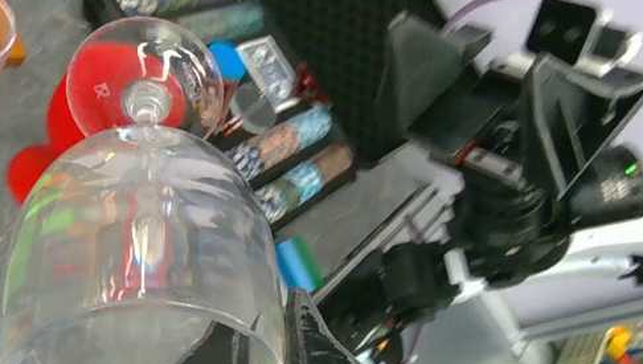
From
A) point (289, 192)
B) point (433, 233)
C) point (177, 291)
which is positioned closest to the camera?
point (177, 291)

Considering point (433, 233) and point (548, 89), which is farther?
point (433, 233)

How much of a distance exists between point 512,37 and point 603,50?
42.5cm

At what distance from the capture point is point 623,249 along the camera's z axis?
1.773 feet

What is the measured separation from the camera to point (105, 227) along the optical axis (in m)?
0.130

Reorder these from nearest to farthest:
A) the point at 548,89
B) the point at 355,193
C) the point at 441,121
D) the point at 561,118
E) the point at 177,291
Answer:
the point at 177,291, the point at 548,89, the point at 561,118, the point at 441,121, the point at 355,193

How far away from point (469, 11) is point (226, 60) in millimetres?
346

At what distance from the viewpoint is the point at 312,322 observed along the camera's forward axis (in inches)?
4.36

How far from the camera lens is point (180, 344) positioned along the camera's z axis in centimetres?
13.3

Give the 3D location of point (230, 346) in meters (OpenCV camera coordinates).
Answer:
(-0.016, 0.028, 0.096)

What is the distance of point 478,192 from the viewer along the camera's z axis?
40.0 centimetres

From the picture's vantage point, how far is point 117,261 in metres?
0.123

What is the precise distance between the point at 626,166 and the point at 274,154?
1.155 feet

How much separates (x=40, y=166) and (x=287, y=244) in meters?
0.271

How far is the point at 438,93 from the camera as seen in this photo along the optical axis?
0.377 m

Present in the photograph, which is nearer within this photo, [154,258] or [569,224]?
[154,258]

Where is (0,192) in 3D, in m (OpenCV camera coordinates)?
(-0.283, 0.009, 0.484)

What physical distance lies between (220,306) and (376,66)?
69.1 cm

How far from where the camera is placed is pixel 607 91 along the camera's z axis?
1.057 ft

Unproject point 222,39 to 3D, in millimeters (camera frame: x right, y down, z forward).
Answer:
(-116, -164, 668)

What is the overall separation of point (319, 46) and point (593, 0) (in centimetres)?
34.0

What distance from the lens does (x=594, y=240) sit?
19.92 inches

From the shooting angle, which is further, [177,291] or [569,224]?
[569,224]
